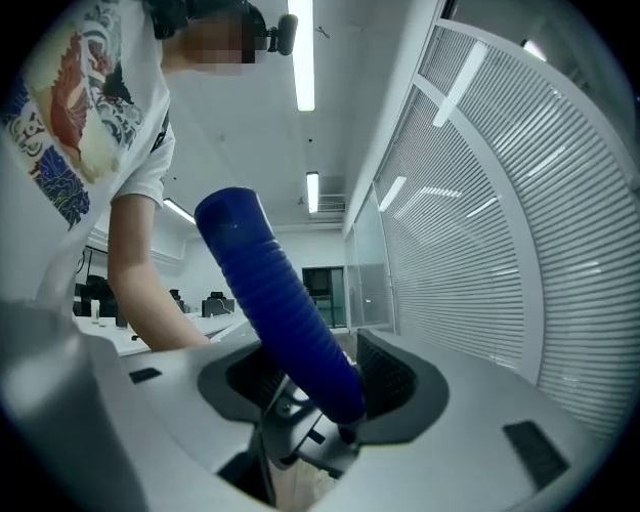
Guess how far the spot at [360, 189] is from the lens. About 2.36 m
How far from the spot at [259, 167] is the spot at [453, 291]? About 3.69 m
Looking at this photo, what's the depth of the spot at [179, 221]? About 3.90 m
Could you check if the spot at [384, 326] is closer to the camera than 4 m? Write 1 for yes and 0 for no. 1
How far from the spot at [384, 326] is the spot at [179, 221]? About 6.10 m
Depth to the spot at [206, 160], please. About 2.40 m
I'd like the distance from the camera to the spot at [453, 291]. About 0.73 m
